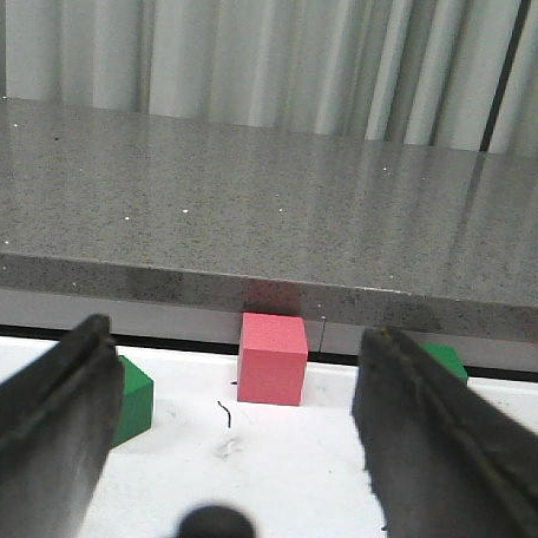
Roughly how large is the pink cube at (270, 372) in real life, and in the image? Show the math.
Physical size: about 8.4 cm
Edge pixels: (268, 404), (276, 315)
Apparent size = sqrt((276 - 268)^2 + (404 - 315)^2) = 89 px
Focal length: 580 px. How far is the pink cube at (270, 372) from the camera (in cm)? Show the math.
Depth = focal length * physical size / apparent size = 580 * 8.4 / 89 = 54.7 cm
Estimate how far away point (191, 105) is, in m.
1.157
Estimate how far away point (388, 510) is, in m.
0.101
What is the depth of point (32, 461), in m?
0.077
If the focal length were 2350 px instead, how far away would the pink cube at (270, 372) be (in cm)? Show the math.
Depth = focal length * physical size / apparent size = 2350 * 8.4 / 89 = 221.8 cm
